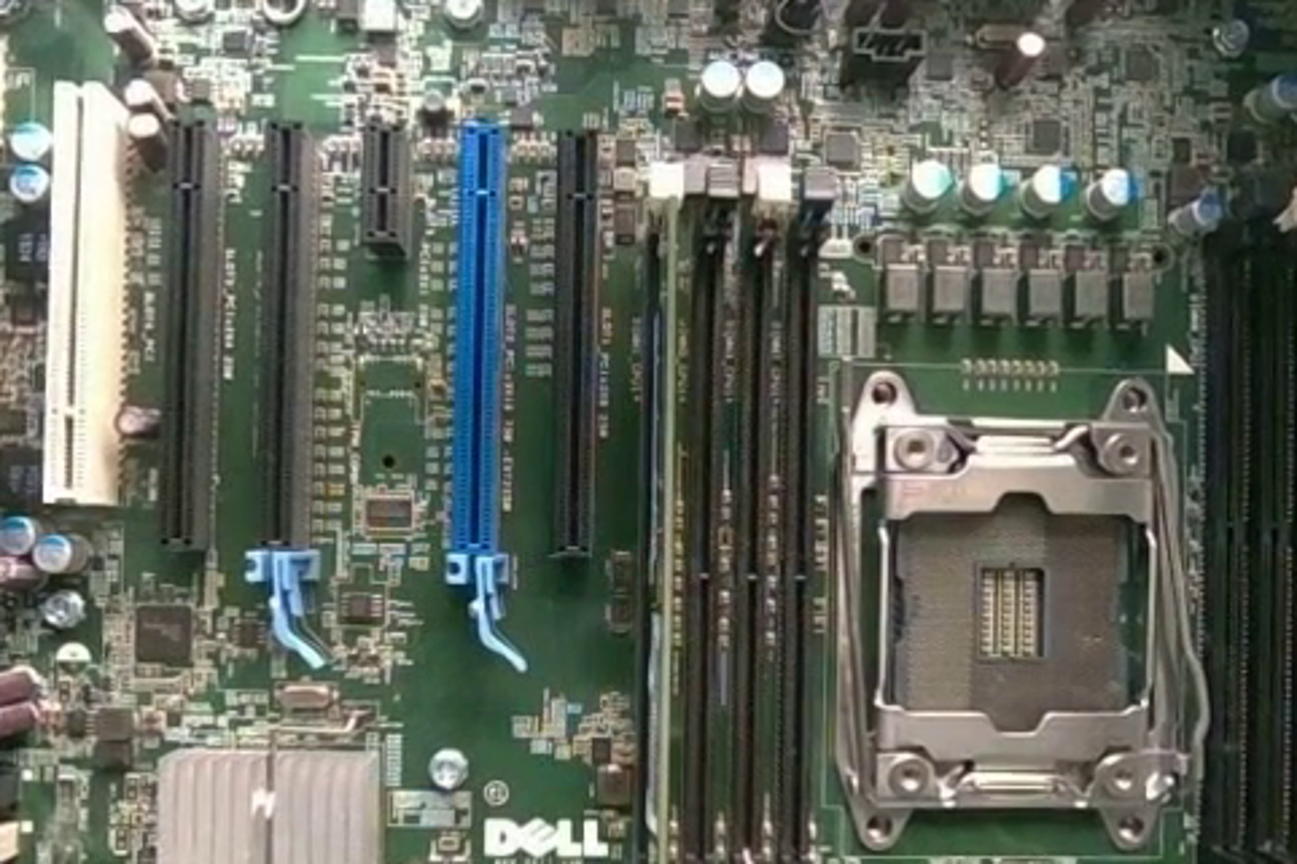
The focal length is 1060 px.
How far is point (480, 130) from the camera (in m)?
0.223
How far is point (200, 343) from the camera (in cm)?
22.5
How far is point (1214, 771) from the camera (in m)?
0.232
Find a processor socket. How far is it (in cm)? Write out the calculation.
Pixel: (1007, 596)
Edge pixels: (1016, 807), (1020, 420)
Apparent span = sqrt((1020 - 1016)**2 + (807 - 420)**2) = 387 px
Actual span ~ 8.5 cm
Distance from the camera = focal length * actual span / apparent span = 1060 * 8.5 / 387 = 23.3 cm
